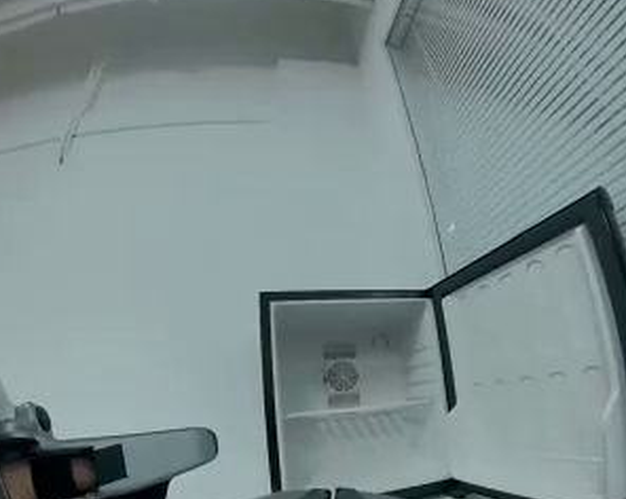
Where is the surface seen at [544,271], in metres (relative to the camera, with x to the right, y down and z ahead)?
(0.360, 0.018, 0.433)

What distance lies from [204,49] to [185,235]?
3.999 feet

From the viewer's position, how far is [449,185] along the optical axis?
0.860m

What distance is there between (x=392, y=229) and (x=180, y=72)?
133.5cm

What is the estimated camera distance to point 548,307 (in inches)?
16.33

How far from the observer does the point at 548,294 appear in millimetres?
419

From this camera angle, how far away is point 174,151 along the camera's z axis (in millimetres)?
1311

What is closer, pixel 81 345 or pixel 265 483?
pixel 265 483

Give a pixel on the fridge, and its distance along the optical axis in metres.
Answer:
[350, 381], 0.802 metres

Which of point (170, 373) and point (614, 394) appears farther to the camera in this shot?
point (170, 373)

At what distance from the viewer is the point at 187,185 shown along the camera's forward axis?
1.232 metres

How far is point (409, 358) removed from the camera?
0.790m

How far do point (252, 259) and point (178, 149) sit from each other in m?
0.612

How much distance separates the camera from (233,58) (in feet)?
5.480

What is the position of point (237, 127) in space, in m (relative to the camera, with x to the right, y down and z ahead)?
(-0.322, -0.532, 1.404)

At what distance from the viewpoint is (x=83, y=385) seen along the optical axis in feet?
2.764

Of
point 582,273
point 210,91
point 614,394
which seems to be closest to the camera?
point 614,394

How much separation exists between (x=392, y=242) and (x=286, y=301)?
0.634m
